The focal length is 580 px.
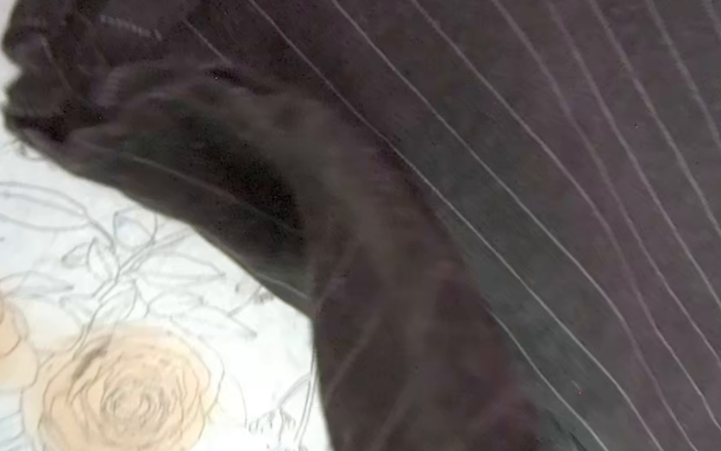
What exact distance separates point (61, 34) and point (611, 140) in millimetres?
117

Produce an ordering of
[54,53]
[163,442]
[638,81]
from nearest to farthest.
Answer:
[54,53]
[638,81]
[163,442]

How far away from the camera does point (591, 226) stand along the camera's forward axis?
0.472 feet

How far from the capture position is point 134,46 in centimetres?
10.6

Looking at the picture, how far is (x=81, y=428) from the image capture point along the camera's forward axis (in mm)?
143

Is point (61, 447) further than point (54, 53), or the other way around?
point (61, 447)

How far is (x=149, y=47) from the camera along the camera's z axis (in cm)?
10.7

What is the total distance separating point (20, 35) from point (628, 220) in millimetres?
139

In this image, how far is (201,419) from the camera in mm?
150

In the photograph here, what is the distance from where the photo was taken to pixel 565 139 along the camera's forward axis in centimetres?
13.0

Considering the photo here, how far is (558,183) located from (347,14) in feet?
0.209

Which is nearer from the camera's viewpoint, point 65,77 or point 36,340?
point 65,77

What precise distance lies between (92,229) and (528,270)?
3.93 inches

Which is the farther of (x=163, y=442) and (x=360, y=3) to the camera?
(x=163, y=442)

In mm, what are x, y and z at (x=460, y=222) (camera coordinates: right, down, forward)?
(24, -1, 136)

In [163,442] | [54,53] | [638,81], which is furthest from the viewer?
[163,442]

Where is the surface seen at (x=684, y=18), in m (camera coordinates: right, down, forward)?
(0.073, -0.044, 0.121)

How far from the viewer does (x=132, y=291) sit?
0.131m

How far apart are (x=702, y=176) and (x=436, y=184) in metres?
0.074

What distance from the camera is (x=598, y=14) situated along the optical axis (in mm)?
117

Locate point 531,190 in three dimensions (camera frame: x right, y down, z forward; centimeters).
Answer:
(4.1, -0.8, 13.5)

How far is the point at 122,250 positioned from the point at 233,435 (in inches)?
2.17

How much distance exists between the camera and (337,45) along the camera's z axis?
111mm
